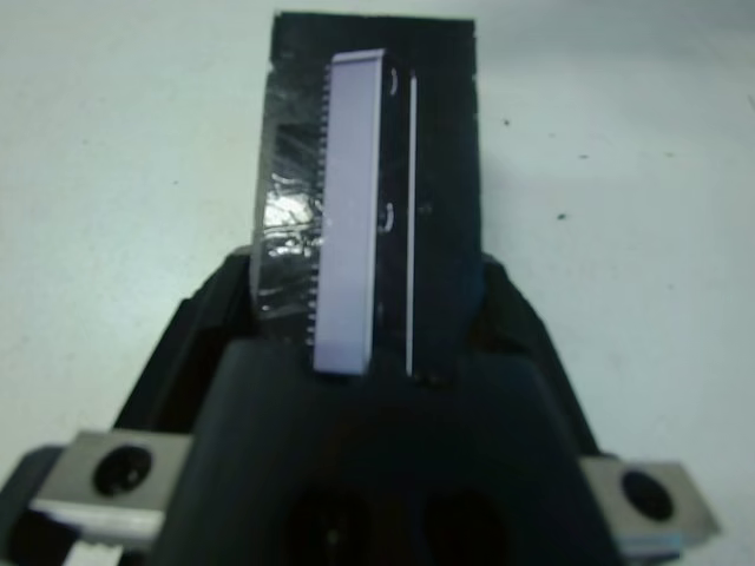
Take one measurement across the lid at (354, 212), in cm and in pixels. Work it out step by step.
Real size ≈ 1.4 cm
Edge pixels: (323, 211), (375, 213)
Size in pixels = √((375 - 323)² + (213 - 211)²) = 52 px
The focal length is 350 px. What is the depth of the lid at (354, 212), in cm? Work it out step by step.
Distance from the camera = focal length · real size / size in pixels = 350 · 1.4 / 52 = 9.4 cm
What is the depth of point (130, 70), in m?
0.16
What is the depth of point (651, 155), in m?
0.15
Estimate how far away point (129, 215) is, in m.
0.14
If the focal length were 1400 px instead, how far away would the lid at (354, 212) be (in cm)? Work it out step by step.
Distance from the camera = focal length · real size / size in pixels = 1400 · 1.4 / 52 = 37.7 cm
